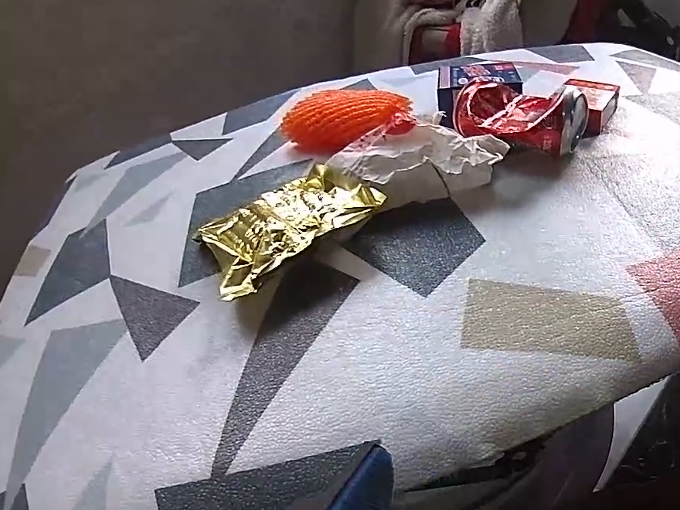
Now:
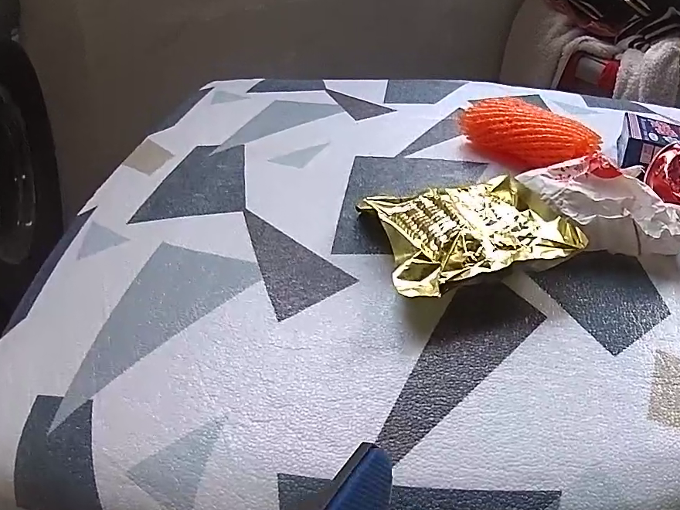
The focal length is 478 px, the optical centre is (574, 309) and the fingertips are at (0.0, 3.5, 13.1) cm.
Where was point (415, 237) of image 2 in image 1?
[235, 247]
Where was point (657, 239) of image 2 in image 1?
[459, 174]
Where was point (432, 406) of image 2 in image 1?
[262, 391]
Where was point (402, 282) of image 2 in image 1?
[226, 290]
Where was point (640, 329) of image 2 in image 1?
[453, 264]
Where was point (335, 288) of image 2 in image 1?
[183, 316]
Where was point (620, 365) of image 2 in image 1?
[431, 304]
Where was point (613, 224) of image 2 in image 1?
[414, 174]
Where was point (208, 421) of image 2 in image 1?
[102, 465]
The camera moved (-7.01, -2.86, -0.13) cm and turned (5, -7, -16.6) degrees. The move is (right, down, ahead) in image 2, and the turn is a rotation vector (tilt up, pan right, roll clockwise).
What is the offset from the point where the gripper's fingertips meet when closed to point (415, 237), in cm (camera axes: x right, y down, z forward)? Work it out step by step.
Match in image 1: (235, 247)
Lens distortion: too large to triangulate
Depth: about 27.4 cm
Right of the camera: about -9.6 cm
Down from the camera: about -4.3 cm
Offset = (right, down, depth) - fingertips = (-9.6, -4.3, 27.4) - (0.0, 3.5, 13.1) = (-9.6, -7.8, 14.3) cm
Would closing now pinch that exact spot? no
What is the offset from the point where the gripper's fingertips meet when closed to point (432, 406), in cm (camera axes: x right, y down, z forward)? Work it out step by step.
Match in image 1: (262, 391)
Lens distortion: too large to triangulate
Depth: about 21.2 cm
Right of the camera: about -6.6 cm
Down from the camera: about 4.5 cm
Offset = (right, down, depth) - fingertips = (-6.6, 4.5, 21.2) - (0.0, 3.5, 13.1) = (-6.6, 1.0, 8.1) cm
Would closing now pinch that exact spot? no
